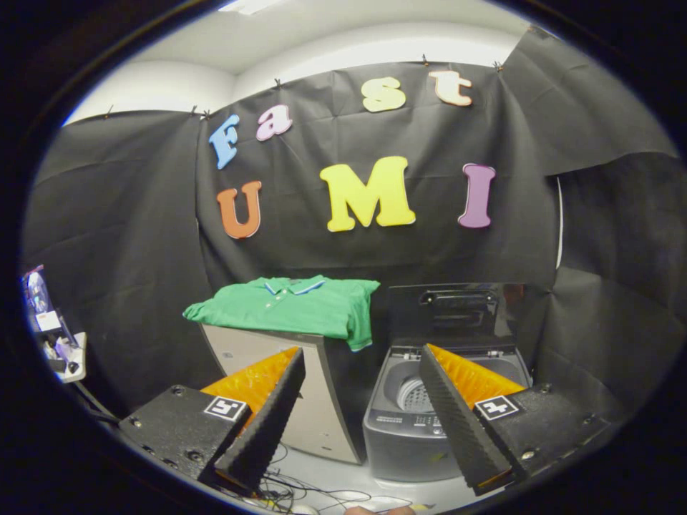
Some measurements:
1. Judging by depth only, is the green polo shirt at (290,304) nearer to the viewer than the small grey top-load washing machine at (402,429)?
No.
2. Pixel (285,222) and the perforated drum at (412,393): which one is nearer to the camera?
perforated drum at (412,393)
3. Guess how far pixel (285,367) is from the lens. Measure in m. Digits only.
0.114
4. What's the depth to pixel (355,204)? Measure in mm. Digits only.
880
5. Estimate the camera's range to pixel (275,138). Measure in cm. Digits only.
93.5
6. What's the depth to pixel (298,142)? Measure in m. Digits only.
0.903
